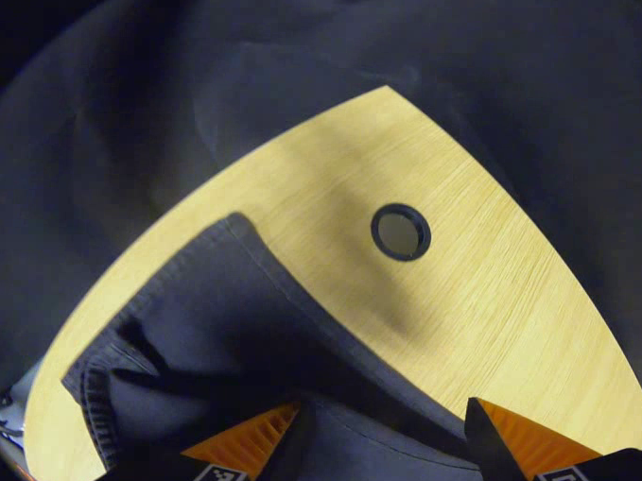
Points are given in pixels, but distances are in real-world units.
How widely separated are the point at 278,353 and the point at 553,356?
348 millimetres

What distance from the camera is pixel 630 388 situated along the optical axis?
11.03 inches

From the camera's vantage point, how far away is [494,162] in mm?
381

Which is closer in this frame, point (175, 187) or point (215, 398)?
point (215, 398)

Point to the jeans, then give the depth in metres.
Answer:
(231, 329), 0.234 metres

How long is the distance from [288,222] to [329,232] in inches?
1.57

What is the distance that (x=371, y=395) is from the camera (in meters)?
0.231

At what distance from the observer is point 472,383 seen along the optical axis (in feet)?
0.830

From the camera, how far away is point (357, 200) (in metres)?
0.305

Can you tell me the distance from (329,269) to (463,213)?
0.182 meters

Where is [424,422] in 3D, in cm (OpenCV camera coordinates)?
(9.0, 19.7, 22.6)

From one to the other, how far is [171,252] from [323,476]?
266 mm

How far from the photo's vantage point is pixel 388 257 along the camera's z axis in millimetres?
289

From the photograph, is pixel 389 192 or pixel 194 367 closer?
pixel 194 367

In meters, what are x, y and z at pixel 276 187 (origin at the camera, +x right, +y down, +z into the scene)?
(-0.045, -0.059, 0.292)

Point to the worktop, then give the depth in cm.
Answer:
(505,329), 28.4 cm

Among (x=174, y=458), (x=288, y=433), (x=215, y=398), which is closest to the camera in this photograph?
(x=174, y=458)

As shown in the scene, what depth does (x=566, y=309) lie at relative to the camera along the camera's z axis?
0.312m

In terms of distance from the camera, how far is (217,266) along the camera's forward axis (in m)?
0.249
